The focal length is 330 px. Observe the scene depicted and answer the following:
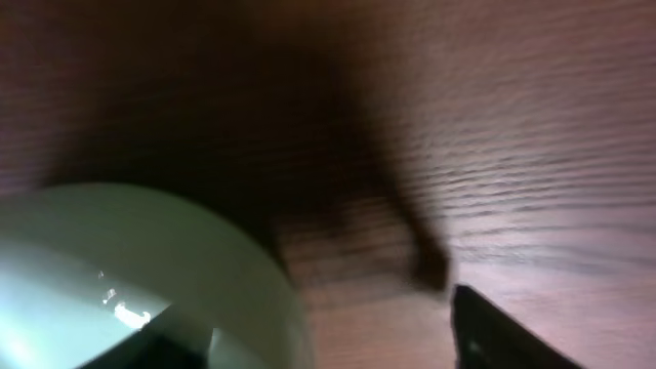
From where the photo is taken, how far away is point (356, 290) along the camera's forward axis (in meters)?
0.102

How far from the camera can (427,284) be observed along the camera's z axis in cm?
10.0

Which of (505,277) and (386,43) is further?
(505,277)

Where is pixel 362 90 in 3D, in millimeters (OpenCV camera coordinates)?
(9, -22, 80)

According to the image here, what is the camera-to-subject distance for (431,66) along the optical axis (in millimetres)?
78

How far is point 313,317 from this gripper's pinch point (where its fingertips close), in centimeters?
1.4

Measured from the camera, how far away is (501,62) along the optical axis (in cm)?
7.7

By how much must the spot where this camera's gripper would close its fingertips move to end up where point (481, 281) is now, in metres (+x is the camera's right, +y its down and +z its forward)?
(0.047, -0.005, 0.005)

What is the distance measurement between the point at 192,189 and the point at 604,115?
0.107 m

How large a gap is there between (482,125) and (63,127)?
10.7 cm

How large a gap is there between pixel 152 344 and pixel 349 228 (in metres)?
0.053

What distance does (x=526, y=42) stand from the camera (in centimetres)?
7.5

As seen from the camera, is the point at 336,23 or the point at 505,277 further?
the point at 505,277

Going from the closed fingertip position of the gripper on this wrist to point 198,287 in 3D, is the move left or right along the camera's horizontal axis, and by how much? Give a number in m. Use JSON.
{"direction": "left", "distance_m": 0.034}

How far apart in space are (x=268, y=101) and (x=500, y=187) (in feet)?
0.212

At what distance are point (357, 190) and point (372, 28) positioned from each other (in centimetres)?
4.0

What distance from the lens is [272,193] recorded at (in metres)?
0.090

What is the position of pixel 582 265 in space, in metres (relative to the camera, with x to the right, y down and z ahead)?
(0.076, 0.024, 0.097)

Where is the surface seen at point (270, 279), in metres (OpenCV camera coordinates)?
(-0.016, 0.028, 0.098)

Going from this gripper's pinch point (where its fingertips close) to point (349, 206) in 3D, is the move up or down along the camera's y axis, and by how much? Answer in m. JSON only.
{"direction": "up", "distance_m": 0.028}

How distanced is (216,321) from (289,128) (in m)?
0.057

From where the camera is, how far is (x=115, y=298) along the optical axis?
0.099 metres

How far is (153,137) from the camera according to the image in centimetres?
8.5

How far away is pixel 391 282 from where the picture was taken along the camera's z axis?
100 mm
